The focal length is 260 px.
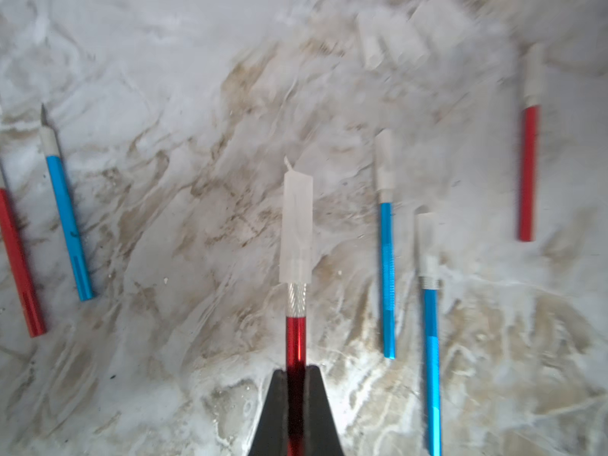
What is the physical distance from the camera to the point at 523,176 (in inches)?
7.84

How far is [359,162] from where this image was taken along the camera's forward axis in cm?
19.1

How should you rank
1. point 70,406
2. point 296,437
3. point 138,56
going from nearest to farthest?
point 296,437, point 70,406, point 138,56

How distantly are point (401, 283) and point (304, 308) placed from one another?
10.7 centimetres

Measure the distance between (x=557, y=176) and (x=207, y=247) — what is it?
0.862 feet

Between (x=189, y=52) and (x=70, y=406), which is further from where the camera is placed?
(x=189, y=52)

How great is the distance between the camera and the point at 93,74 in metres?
0.18

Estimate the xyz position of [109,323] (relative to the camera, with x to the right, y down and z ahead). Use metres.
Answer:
(-0.124, 0.057, 0.154)

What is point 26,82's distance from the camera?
0.17m

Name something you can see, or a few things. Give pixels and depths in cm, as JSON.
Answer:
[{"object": "red capped knife", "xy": [528, 170], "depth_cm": 19.8}, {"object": "red carving knife", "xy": [296, 339], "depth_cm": 9.3}]

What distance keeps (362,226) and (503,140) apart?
12.9 cm

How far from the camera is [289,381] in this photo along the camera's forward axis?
0.09m

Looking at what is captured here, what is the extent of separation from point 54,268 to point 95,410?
0.287ft

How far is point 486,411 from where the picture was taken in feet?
0.56

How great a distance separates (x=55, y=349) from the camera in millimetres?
148

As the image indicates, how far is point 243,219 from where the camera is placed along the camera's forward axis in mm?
175

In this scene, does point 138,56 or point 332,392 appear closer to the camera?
point 332,392

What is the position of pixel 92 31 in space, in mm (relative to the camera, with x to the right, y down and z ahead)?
(-159, -138, 188)
